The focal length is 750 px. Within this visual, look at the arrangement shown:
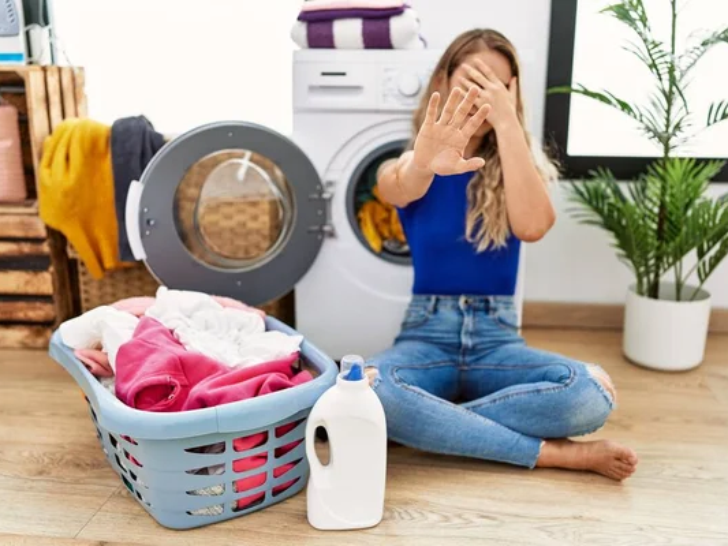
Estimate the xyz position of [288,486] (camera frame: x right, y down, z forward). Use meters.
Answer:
(-0.14, 0.40, 1.42)

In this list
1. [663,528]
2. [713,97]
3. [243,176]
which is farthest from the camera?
[713,97]

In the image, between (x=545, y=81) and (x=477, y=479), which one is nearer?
(x=477, y=479)

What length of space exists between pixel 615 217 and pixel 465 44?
0.78 metres

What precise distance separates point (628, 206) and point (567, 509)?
3.11 feet

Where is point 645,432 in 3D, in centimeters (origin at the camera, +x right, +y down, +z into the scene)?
(64, 36, 170)

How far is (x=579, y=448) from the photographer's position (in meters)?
1.49

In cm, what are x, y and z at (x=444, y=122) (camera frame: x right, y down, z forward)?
(14, -27, 133)

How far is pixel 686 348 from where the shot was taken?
6.73ft

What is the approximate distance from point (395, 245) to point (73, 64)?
1252 mm

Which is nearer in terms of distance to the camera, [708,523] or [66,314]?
[708,523]

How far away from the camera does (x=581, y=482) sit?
57.8 inches

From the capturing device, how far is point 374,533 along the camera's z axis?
1304 mm

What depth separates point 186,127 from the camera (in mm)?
2482

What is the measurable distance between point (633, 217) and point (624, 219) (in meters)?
0.03

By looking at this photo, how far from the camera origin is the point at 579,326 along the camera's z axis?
2.50m

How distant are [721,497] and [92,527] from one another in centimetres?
116

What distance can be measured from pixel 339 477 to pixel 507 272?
63cm

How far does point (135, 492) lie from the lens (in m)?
1.40

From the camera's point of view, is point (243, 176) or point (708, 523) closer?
point (708, 523)

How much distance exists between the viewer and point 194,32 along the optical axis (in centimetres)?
241

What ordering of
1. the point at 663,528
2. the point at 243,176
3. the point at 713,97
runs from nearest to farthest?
the point at 663,528 → the point at 243,176 → the point at 713,97

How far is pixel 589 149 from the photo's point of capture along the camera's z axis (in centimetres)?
241
